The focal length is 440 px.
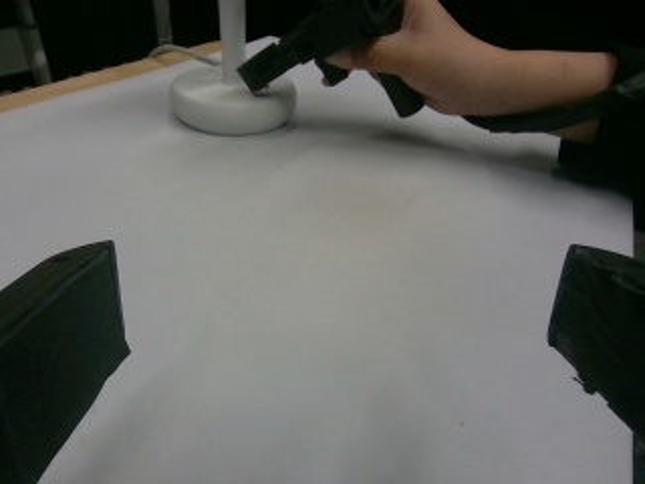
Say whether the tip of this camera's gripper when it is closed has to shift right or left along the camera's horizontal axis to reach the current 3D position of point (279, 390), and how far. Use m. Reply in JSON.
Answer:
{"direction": "left", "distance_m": 0.021}

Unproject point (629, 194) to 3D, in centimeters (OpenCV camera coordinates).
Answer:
(24.1, -3.7, 35.8)

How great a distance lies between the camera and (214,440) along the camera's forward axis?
16.5 centimetres

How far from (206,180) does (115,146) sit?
0.311ft

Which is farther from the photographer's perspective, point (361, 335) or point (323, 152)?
point (323, 152)

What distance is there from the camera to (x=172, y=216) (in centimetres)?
27.9

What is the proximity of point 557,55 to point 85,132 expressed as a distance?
14.83 inches

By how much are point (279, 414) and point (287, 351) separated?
32 millimetres

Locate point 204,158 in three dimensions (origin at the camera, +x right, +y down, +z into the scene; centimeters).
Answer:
(-9.5, -6.7, 34.5)

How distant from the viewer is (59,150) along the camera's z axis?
336 mm

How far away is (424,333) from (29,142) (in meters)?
0.339

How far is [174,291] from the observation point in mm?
227

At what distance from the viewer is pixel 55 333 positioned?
0.069 metres

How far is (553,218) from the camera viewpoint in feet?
1.052

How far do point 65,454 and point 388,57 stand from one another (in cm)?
30.9

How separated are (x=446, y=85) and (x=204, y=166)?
19.2cm

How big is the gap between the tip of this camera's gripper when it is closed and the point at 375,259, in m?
0.154

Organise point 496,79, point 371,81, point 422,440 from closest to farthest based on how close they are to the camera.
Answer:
point 422,440 < point 496,79 < point 371,81

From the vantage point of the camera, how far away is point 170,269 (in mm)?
240

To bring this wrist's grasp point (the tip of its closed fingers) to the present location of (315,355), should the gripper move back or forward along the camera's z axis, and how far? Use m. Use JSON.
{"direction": "forward", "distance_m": 0.089}

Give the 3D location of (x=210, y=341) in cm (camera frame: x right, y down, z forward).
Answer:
(-5.3, 4.7, 20.3)

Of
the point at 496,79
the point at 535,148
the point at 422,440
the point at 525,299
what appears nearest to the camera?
the point at 422,440

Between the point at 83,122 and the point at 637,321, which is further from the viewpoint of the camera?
the point at 83,122

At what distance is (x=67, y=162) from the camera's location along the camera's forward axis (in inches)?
12.68

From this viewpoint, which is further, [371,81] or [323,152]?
[371,81]

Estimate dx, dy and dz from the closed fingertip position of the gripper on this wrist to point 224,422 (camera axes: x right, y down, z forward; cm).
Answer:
(-4.1, 6.4, 5.8)

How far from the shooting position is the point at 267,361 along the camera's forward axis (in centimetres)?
19.8
